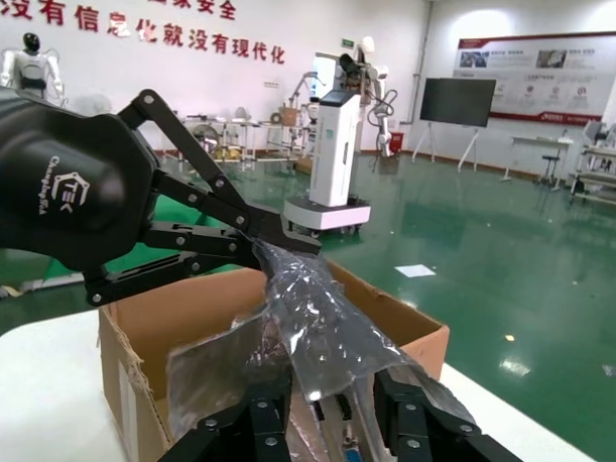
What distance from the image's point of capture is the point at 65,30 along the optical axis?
5.12 metres

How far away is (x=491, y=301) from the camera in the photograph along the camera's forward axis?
2480mm

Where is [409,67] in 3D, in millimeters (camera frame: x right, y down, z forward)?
(2115, -3402, 8138)

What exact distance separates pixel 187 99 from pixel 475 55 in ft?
16.16

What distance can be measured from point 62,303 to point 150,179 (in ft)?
7.77

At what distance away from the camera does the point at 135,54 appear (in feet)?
18.44

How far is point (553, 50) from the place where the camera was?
5936 mm

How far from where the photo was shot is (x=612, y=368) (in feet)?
6.24

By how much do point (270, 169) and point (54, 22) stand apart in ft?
10.98

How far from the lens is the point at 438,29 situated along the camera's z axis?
724.4 centimetres

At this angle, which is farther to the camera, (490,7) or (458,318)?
(490,7)

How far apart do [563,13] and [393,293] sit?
6.06 metres

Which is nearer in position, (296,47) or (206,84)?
(206,84)

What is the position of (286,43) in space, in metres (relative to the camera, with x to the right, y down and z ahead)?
(-0.364, -3.232, 6.798)

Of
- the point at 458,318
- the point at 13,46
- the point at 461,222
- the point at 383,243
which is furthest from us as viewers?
the point at 13,46

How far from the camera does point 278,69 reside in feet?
22.49

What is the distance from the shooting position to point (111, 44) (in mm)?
5431

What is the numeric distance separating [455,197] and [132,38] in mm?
4966

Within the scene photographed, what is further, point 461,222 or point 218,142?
point 218,142

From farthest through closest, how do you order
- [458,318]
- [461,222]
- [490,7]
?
[490,7] → [461,222] → [458,318]

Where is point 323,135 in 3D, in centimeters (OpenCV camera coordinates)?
(12.7, -79.2, 328.7)

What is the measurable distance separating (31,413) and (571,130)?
23.470 feet

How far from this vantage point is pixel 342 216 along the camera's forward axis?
10.922 feet
